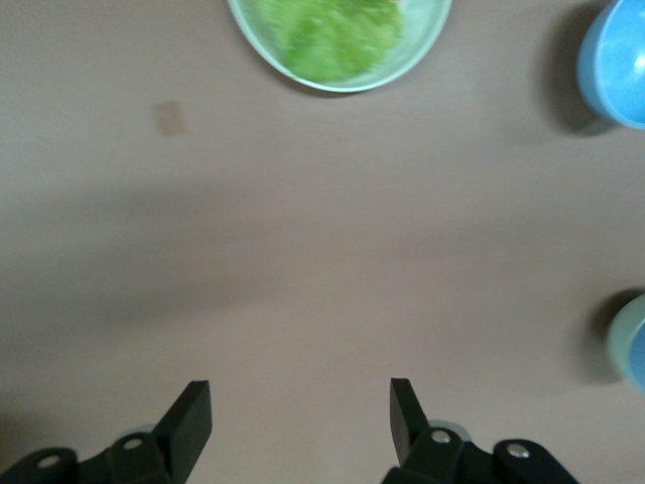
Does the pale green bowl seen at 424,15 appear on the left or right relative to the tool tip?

Right, I think.

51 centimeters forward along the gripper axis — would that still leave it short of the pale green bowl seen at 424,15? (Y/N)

N

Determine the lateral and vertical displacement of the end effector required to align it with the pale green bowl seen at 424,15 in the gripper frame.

Move the gripper 10.3 centimeters to the right and 25.9 centimeters up.

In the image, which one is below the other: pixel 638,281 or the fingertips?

The fingertips appear below pixel 638,281 in the image.

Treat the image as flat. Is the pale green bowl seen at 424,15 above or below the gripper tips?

The pale green bowl seen at 424,15 appears above the gripper tips in the image.

